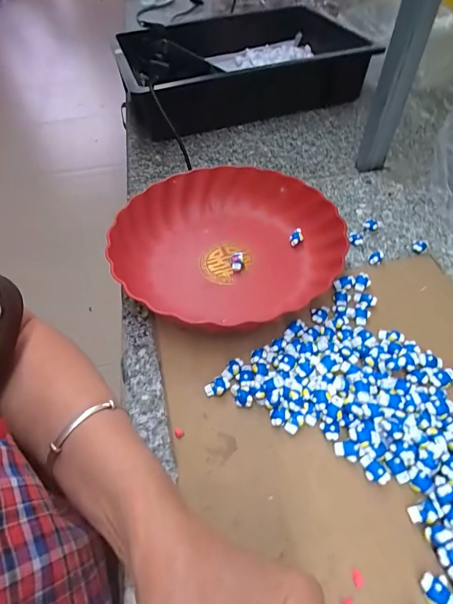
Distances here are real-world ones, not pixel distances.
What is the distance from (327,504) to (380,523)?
37 millimetres

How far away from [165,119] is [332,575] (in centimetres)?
65.9

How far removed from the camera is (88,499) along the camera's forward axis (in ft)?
0.72

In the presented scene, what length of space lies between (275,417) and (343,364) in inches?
3.17

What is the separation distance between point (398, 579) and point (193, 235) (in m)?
0.38

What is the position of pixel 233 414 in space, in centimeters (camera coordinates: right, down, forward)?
(0.6, 9.5, 30.6)

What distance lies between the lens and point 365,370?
30.8cm

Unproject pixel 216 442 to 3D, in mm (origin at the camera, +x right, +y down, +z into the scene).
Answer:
(-8, 114, 292)

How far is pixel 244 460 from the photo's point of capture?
0.932 feet

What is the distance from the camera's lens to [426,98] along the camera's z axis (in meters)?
0.69

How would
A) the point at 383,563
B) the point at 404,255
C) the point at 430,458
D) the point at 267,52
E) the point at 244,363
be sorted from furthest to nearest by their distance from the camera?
the point at 267,52 → the point at 404,255 → the point at 244,363 → the point at 430,458 → the point at 383,563

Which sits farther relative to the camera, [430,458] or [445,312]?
[445,312]

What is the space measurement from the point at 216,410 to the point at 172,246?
21.7 centimetres

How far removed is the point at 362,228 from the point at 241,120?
36.2 centimetres

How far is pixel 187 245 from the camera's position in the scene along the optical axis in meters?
0.45

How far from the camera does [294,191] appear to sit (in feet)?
1.45

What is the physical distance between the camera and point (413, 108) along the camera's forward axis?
0.67 m

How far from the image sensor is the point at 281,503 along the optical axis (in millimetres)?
265

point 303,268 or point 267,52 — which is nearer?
point 303,268

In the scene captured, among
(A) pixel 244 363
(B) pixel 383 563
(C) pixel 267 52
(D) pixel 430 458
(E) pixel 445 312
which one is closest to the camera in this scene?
(B) pixel 383 563

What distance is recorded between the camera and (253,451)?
11.35 inches

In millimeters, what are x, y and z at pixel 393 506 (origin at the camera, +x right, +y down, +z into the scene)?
(120, 146, 259)

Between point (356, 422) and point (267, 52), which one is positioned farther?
point (267, 52)
